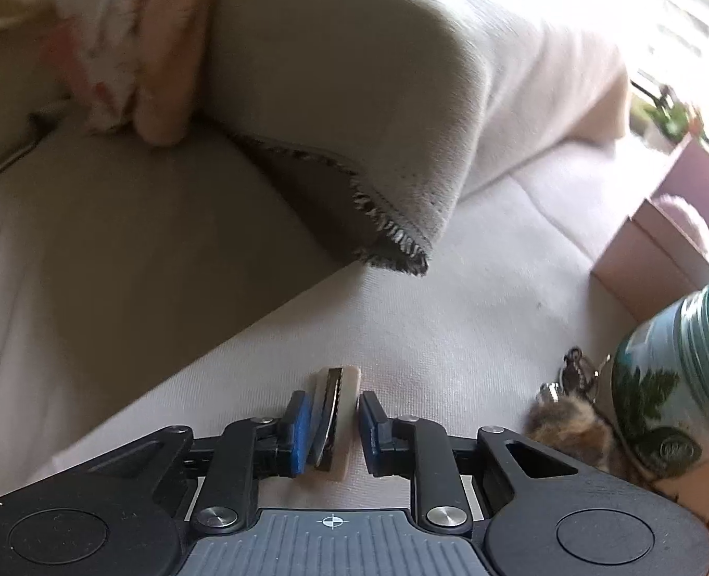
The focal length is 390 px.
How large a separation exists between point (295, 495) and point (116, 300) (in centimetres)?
21.6

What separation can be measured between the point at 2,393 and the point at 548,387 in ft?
1.253

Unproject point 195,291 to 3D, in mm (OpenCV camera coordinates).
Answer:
(-117, 1, 272)

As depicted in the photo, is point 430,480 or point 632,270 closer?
point 430,480

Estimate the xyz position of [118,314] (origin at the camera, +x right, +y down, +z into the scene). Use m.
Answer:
(-0.179, 0.018, 0.257)

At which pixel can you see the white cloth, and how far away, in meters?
(460, 330), 0.189 meters

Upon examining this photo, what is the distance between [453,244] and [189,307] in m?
0.185

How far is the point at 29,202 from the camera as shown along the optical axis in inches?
13.02

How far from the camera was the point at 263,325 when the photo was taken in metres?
0.184

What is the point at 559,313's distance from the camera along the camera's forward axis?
19.8 centimetres

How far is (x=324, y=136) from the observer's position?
0.770 feet

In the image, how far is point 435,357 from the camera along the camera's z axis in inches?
7.12

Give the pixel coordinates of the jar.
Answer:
[673, 382]

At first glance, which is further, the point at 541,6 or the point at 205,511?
the point at 541,6

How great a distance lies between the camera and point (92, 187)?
33.8cm

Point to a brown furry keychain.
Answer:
(569, 429)

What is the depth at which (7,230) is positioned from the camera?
0.305 metres

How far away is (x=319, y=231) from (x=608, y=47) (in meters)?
0.288

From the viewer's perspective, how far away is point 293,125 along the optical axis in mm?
258

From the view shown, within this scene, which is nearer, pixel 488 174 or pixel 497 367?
pixel 497 367
